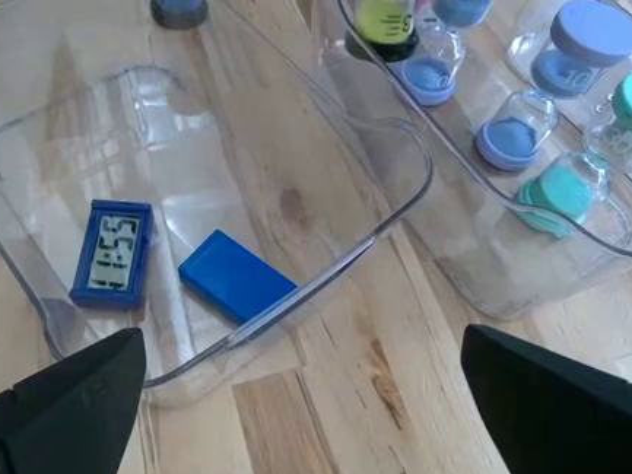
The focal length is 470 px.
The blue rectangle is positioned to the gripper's left.
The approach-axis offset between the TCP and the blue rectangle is 5.7 inches.
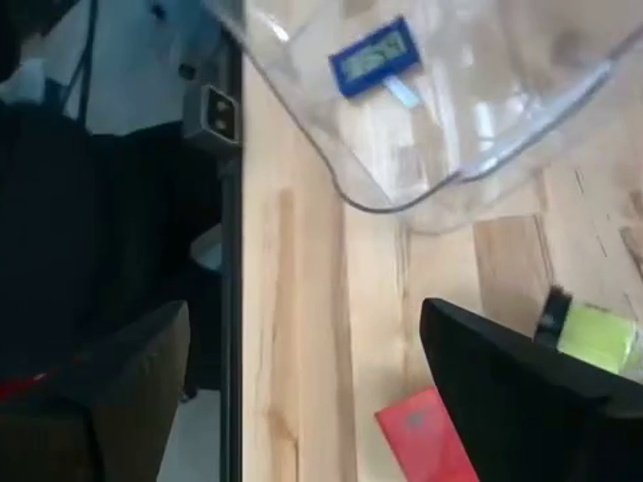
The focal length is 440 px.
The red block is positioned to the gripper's right.
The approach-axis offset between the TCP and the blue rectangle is 10.1 inches.
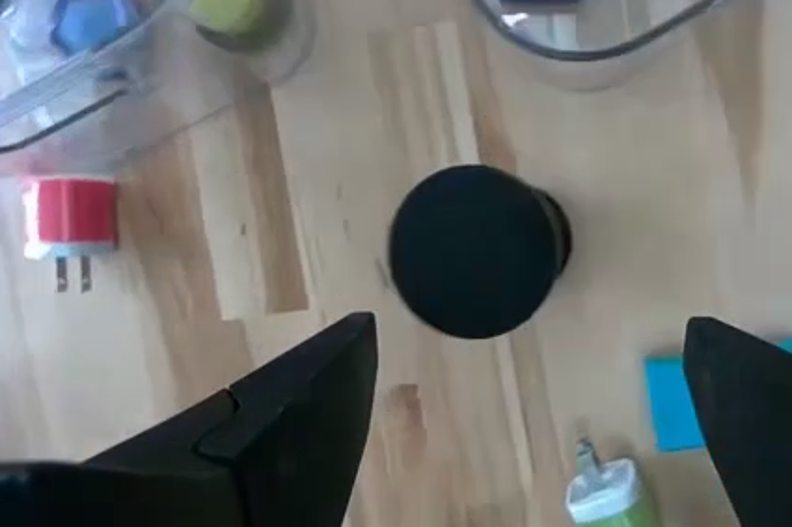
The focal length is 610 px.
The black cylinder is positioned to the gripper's left.
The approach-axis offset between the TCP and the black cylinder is 2.0 inches.
